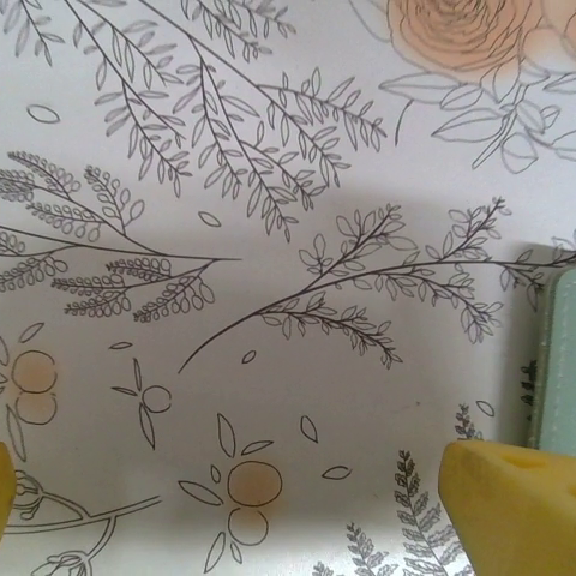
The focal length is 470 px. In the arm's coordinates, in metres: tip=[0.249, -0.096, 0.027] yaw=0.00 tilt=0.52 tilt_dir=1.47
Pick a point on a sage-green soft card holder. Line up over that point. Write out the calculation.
Sage-green soft card holder: pixel (574, 405)
Where the gripper would land: (240, 439)
Offset right in the image ~ 0.080 m
Offset up in the image ~ 0.006 m
Image right, in the arm's axes = (cos(yaw), sin(yaw)) = (cos(0.00), sin(0.00)) = (1.000, 0.000)
Image up, in the arm's axes = (-sin(yaw), cos(yaw)) = (0.000, 1.000)
Move = offset right * image right + offset up * image up = 0.080 * (1.000, 0.000) + 0.006 * (0.000, 1.000) = (0.080, 0.006) m
New position = tip + move = (0.249, -0.096) + (0.080, 0.006) = (0.329, -0.090) m
Distance to move = sqrt(0.080**2 + 0.006**2) = 0.080 m
Lined up already (within 0.02 m)? 0.080 >= 0.02, so no
